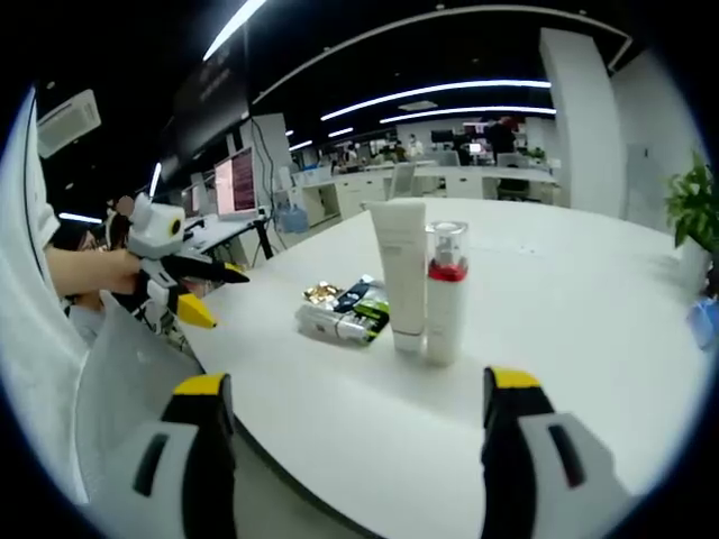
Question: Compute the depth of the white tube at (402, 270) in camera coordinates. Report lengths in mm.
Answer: around 244 mm

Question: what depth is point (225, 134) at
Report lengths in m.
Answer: around 0.545 m

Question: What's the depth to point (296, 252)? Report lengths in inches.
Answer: around 28.8 in

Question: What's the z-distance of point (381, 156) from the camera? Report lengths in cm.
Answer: around 488.3 cm

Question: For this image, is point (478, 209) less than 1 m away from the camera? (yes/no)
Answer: yes

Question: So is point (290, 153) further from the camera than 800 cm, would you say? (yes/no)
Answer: no

